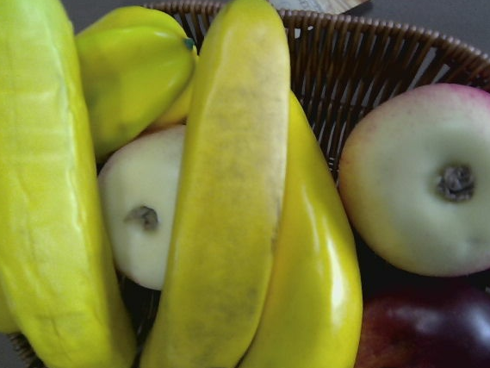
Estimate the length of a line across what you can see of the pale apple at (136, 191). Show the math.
Real size: about 6.2 cm
Edge pixels: (126, 275), (144, 135)
Size in pixels = sqrt((144 - 126)^2 + (275 - 135)^2) = 141 px
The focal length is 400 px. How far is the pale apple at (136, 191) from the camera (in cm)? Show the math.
Depth = focal length * real size / size in pixels = 400 * 6.2 / 141 = 17.6 cm
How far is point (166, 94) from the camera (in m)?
0.180
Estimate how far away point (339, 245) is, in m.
0.139
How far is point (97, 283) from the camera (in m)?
0.149
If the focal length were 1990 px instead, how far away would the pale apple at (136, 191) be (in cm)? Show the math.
Depth = focal length * real size / size in pixels = 1990 * 6.2 / 141 = 87.5 cm
